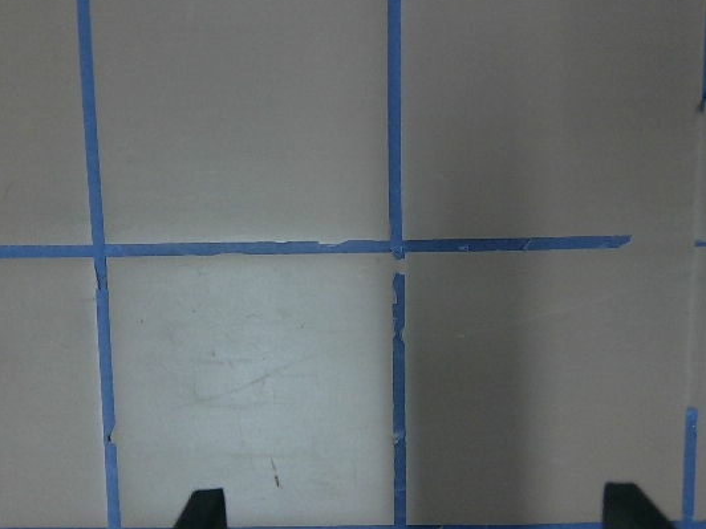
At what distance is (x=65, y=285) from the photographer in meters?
0.51

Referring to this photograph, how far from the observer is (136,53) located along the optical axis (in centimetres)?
48.9

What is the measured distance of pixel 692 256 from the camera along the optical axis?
0.49 meters

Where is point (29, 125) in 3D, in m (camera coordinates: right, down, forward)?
(-0.257, -0.111, 0.496)

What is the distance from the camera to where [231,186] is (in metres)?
0.49

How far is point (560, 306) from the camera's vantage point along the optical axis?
49.4 centimetres

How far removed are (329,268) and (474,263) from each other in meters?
0.12

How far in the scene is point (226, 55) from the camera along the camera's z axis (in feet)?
1.60

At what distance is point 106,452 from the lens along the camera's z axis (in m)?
0.52

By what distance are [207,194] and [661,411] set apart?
40.9 centimetres

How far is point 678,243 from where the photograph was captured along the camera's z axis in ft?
1.60

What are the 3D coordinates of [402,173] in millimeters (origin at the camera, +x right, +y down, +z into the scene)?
(40, -73, 490)

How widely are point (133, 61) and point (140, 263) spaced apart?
0.521 feet

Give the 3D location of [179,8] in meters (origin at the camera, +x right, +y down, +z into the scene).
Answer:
(-0.135, -0.199, 0.486)

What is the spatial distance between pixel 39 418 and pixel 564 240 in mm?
456

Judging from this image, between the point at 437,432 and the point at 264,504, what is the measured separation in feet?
0.52

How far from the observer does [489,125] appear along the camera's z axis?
48.5 centimetres

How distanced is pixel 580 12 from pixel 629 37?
4.3cm
